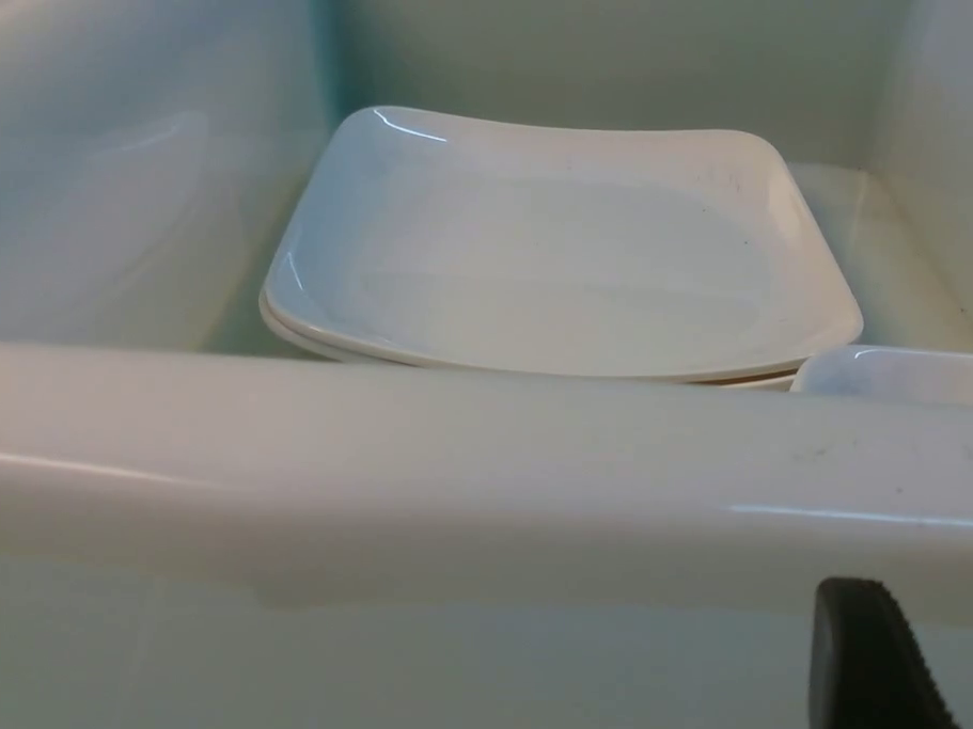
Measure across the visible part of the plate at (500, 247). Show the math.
Physical size ~ 22.5 cm
Edge pixels: (289, 228), (837, 267)
Size in the image = sqrt((837 - 289)**2 + (267 - 228)**2) = 549 px
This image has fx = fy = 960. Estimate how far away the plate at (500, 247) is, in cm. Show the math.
Distance = focal length * physical size / size in the image = 960 * 22.5 / 549 = 39.3 cm
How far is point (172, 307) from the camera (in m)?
0.370
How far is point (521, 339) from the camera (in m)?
0.373
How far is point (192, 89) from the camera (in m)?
0.377
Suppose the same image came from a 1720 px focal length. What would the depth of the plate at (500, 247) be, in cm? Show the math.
Distance = focal length * physical size / size in the image = 1720 * 22.5 / 549 = 70.5 cm
